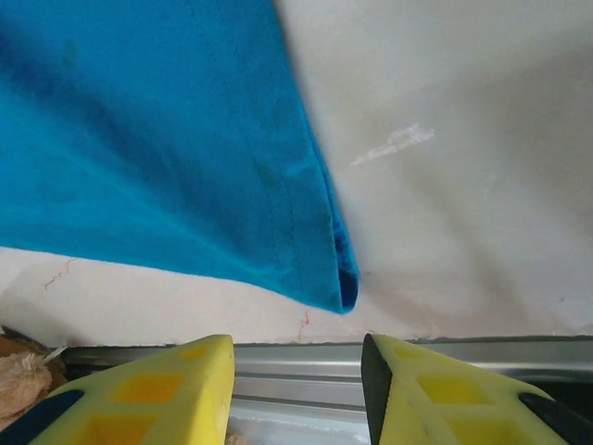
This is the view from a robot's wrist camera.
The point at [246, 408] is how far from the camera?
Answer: 0.254 meters.
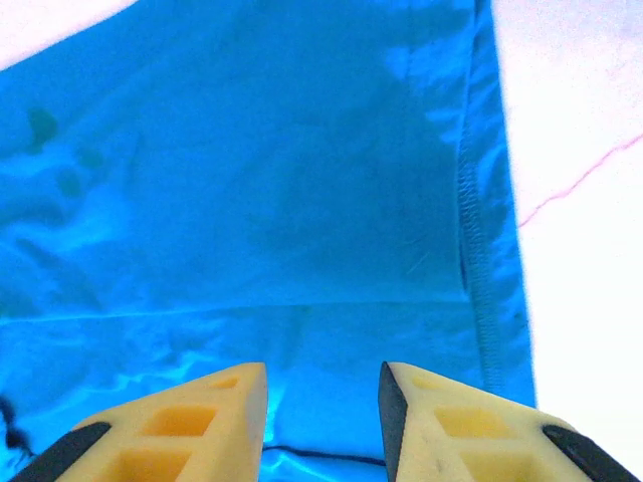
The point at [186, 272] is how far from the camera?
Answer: 0.189 meters.
